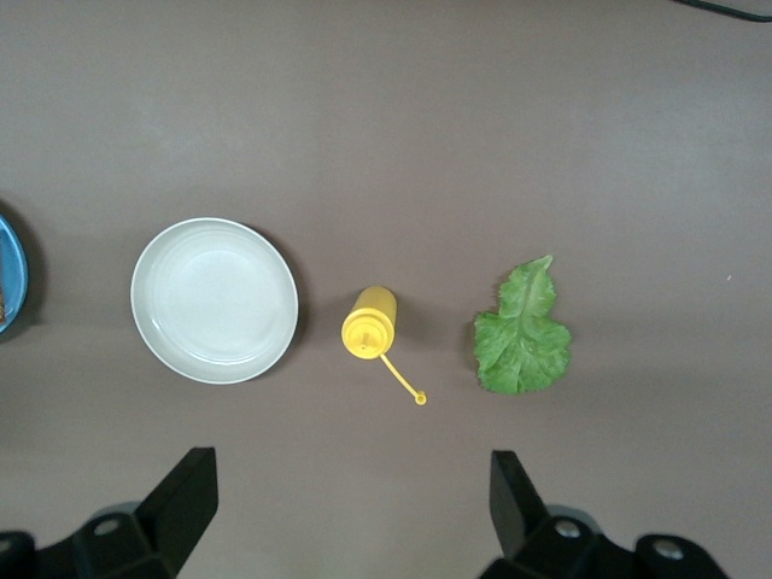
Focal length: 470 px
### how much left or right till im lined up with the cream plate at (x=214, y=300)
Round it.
Left: 20 centimeters

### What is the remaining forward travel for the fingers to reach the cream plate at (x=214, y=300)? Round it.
40 centimeters

